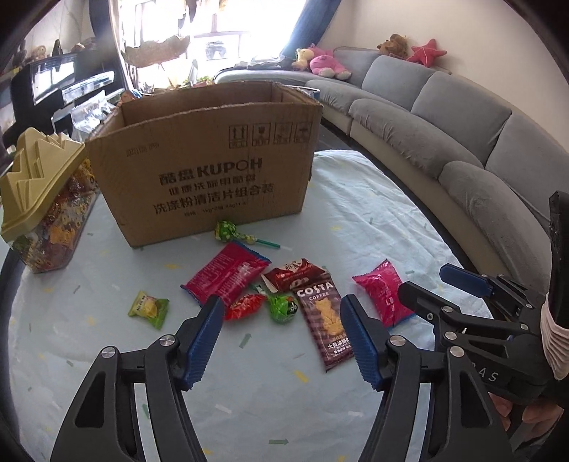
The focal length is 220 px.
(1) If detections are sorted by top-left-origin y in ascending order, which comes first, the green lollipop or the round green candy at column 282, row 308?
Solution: the green lollipop
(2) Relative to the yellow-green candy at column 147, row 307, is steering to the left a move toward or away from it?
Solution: toward
